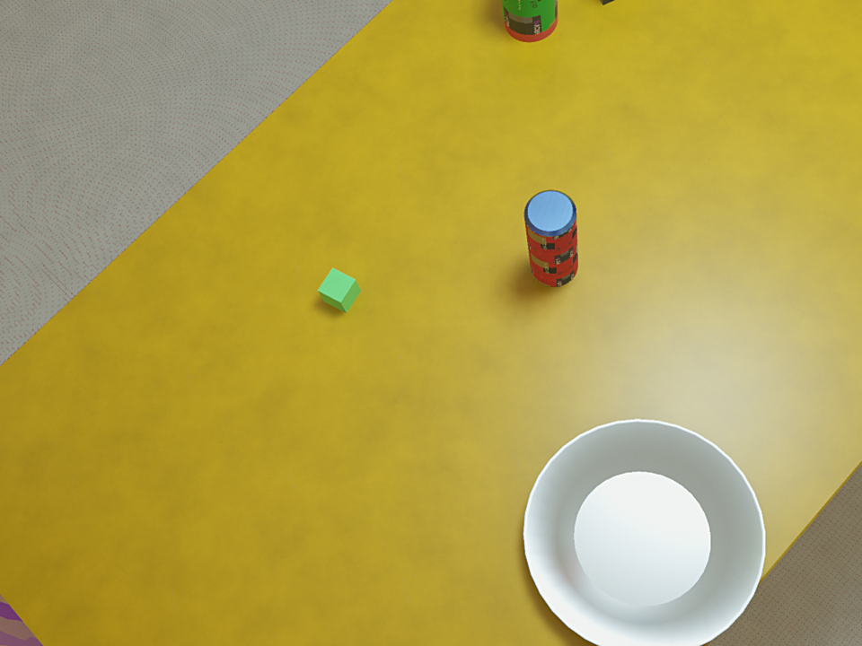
What is the distance between the camera and the surface at (814,627)?
Answer: 1.89 m
Give me the range from the camera to the block near (339,290).
Answer: 1.22 m
Need the farther of the surface at (526,518) and the surface at (203,190) from the camera.
Answer: the surface at (203,190)
